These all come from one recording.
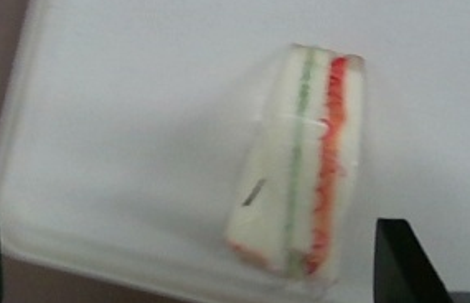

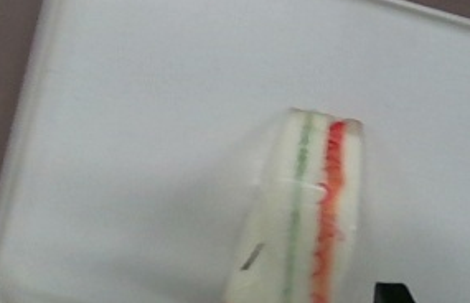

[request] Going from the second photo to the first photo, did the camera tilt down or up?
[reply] Down
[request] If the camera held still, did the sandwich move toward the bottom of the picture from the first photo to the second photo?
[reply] Yes
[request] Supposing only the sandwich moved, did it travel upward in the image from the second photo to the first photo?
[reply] Yes
